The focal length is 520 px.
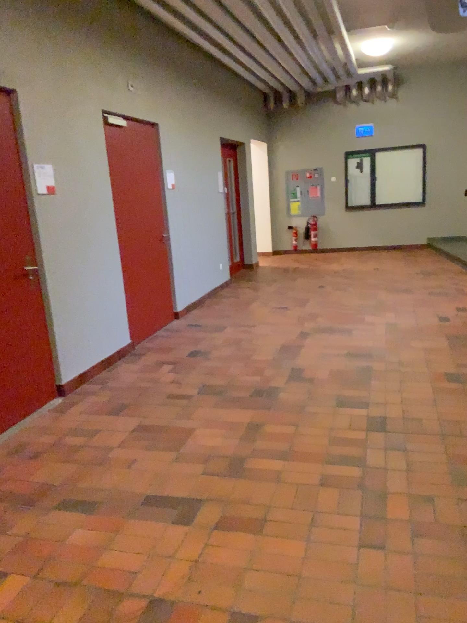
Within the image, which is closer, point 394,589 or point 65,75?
point 394,589

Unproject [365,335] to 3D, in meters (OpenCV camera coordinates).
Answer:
(1.22, 0.29, 4.75)

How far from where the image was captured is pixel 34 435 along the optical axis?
321cm

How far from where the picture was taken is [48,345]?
3742 mm

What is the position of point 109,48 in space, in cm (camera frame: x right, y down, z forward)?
(-111, -231, 466)

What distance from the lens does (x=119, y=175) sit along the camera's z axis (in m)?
4.87

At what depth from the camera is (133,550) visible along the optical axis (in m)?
2.11

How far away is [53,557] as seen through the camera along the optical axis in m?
2.10

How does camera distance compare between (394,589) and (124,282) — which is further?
(124,282)

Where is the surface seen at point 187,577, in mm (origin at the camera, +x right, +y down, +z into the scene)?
(-170, 1022, 1941)

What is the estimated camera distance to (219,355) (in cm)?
452

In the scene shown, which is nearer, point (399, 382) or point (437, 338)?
point (399, 382)

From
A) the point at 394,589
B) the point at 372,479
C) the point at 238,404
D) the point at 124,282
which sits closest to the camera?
the point at 394,589

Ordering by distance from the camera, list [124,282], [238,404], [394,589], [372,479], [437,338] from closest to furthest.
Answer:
[394,589] < [372,479] < [238,404] < [437,338] < [124,282]

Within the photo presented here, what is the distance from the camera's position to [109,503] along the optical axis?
8.01 feet

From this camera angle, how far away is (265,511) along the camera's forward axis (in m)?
2.31

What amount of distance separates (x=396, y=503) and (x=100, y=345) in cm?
295

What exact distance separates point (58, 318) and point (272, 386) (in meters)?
1.68

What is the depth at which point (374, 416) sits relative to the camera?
10.4 feet

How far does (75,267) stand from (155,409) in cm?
139

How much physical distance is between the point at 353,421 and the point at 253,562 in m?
1.33

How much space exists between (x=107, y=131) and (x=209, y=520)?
3585 millimetres

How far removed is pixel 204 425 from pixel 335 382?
109cm
